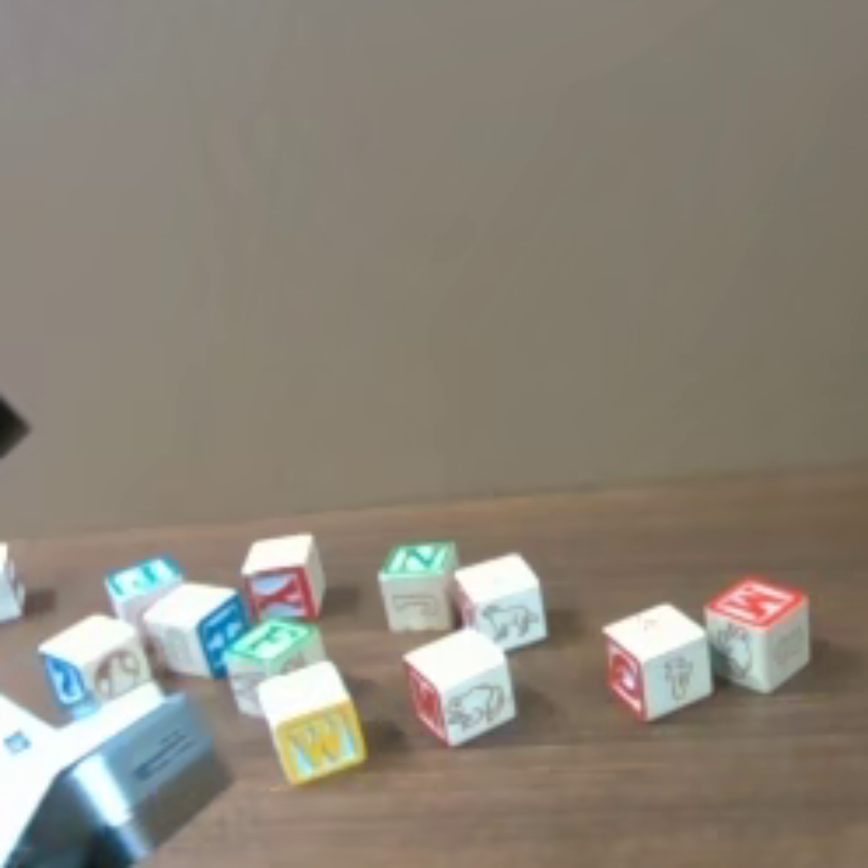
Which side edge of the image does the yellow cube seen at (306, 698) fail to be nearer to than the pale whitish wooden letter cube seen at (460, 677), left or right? Right
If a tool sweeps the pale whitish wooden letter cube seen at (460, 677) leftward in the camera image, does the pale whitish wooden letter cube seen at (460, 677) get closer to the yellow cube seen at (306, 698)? Yes
